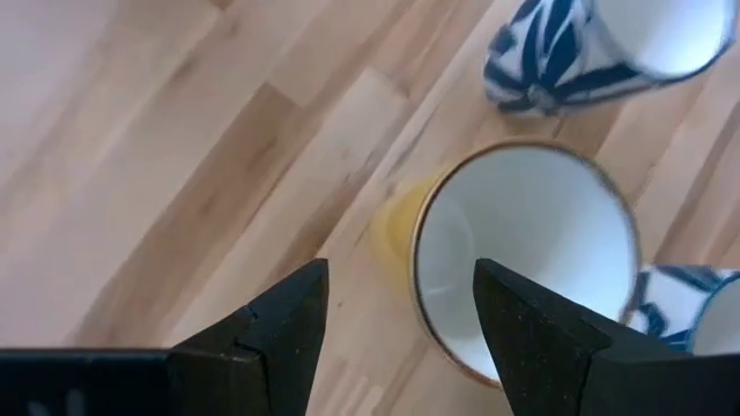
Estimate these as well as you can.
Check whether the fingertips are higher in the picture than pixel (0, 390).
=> yes
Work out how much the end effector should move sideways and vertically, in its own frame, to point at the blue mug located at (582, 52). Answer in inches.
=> 3.4 inches to the right; 2.6 inches up
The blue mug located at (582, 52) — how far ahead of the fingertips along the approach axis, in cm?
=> approx. 9.1 centimetres
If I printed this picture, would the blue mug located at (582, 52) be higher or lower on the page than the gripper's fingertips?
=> higher
